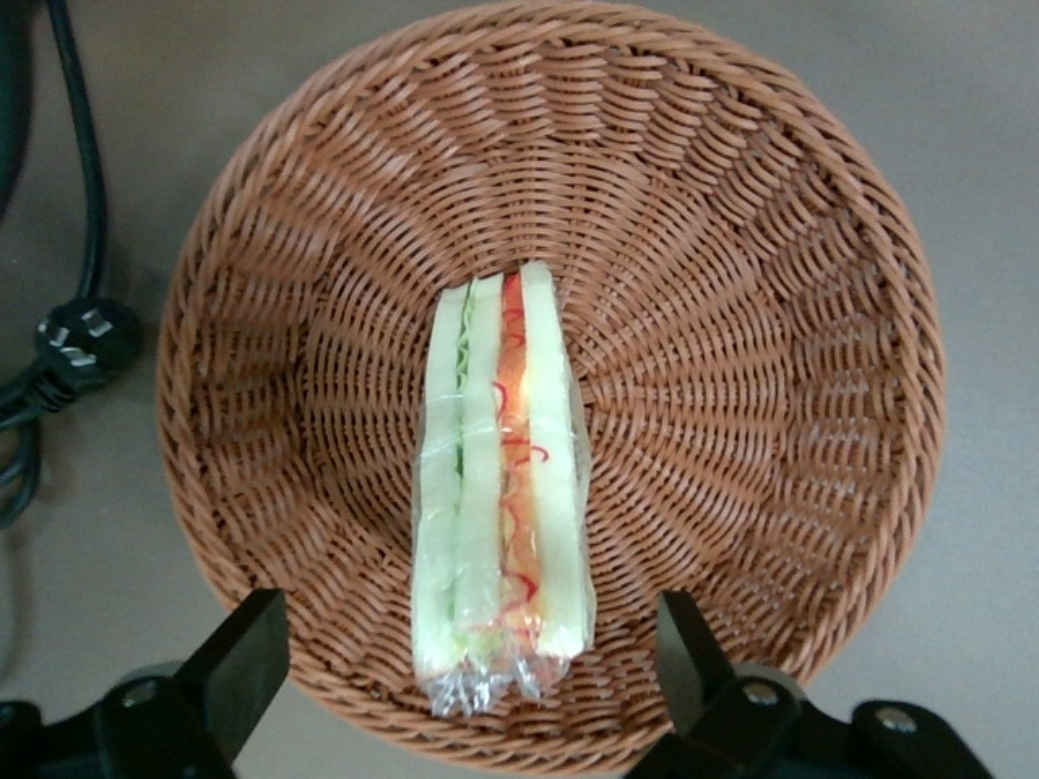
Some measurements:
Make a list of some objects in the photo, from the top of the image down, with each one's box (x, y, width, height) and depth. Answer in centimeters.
brown wicker basket: [159, 3, 784, 770], 26.4 cm
wrapped sandwich: [412, 263, 184, 453], 17.3 cm
black power plug: [31, 299, 112, 113], 26.2 cm

